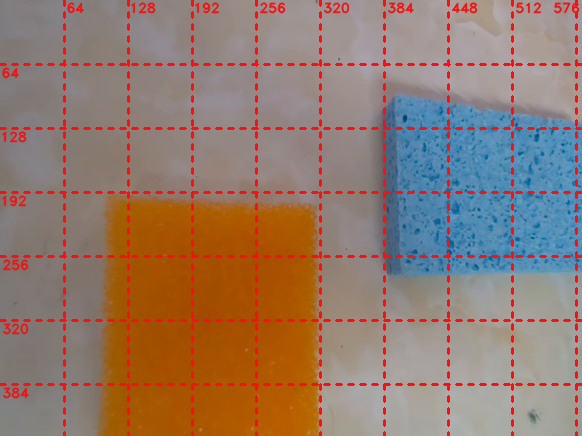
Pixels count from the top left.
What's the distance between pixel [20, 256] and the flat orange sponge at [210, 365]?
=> 7.3 centimetres
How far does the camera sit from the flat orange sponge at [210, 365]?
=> 14.1 centimetres
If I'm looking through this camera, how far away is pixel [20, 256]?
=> 15.7 centimetres
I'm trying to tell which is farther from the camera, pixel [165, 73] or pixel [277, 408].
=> pixel [165, 73]
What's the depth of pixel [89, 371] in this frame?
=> 15.4 centimetres
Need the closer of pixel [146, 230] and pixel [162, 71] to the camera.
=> pixel [146, 230]
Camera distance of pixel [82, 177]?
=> 16.4 centimetres
